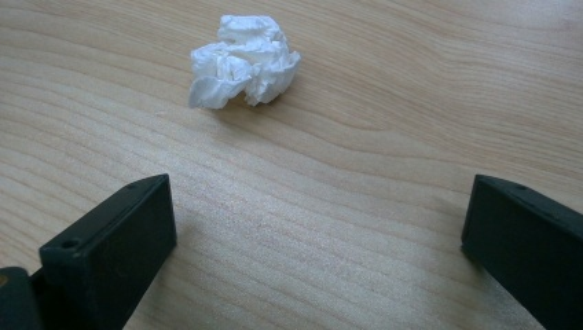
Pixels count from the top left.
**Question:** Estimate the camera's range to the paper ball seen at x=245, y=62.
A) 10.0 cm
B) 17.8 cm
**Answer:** A) 10.0 cm

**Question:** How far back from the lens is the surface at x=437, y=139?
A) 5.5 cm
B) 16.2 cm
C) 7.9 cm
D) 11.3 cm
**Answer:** D) 11.3 cm

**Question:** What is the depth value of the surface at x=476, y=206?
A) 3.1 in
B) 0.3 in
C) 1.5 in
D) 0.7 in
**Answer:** A) 3.1 in

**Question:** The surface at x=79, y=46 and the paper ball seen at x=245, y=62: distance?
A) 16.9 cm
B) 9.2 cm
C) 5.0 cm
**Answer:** B) 9.2 cm

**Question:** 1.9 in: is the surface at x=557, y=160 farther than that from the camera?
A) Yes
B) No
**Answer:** A) Yes

